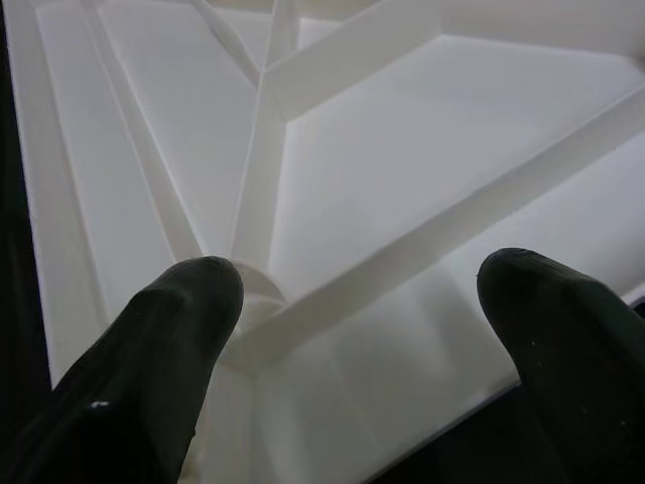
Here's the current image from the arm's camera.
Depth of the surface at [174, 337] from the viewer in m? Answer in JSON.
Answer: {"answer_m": 0.068}
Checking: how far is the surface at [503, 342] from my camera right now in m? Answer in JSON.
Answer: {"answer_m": 0.096}
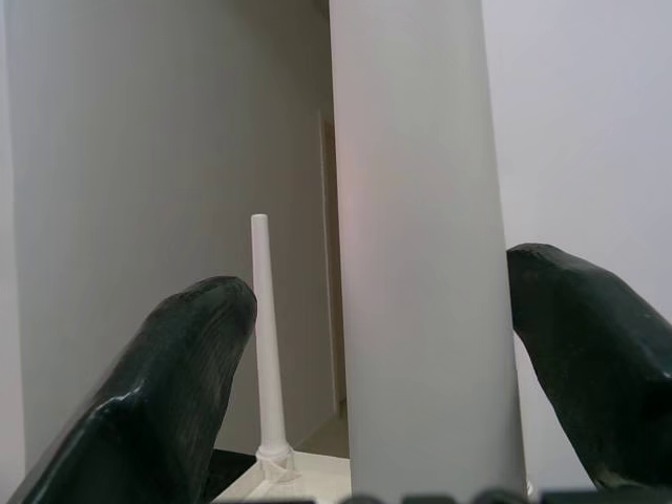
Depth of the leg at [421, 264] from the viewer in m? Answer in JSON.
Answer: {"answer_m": 0.081}
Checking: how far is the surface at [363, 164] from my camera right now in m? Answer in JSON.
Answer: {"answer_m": 0.086}
